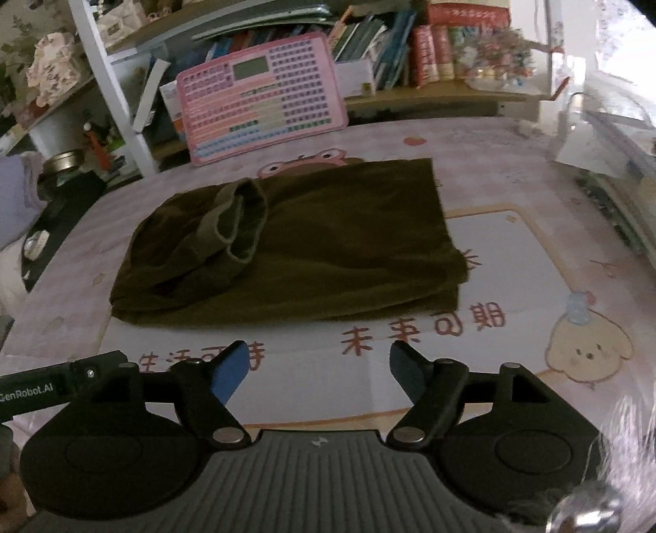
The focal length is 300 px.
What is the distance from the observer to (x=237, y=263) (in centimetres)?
26.8

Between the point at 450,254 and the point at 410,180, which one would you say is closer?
the point at 450,254

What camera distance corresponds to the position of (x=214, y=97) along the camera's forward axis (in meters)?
0.502

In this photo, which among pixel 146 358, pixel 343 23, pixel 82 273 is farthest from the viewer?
pixel 343 23

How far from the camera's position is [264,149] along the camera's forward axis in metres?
0.532

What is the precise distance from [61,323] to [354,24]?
735mm

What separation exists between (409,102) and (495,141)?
0.648ft

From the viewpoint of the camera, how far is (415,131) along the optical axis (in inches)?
18.66

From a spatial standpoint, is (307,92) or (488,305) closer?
(488,305)

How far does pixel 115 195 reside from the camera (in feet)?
1.957

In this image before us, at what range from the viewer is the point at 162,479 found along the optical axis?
0.133 feet

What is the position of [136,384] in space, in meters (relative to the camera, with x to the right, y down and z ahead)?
(-0.048, 0.029, 0.066)

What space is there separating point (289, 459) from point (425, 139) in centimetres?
50.4

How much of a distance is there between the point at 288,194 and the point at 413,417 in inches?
12.82

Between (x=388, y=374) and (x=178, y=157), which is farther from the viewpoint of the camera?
(x=178, y=157)

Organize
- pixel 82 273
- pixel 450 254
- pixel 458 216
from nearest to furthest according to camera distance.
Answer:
pixel 450 254, pixel 458 216, pixel 82 273

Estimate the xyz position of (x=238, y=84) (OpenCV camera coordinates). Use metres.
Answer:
(-0.151, -0.363, 0.494)

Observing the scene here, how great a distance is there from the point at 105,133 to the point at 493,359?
3.373ft

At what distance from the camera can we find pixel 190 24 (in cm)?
46.4

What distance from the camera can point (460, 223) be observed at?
0.963 ft

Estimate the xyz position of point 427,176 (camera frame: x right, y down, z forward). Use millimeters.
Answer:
(117, -103, 301)

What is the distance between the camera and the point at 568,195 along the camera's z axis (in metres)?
0.291

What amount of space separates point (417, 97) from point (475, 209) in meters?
0.345
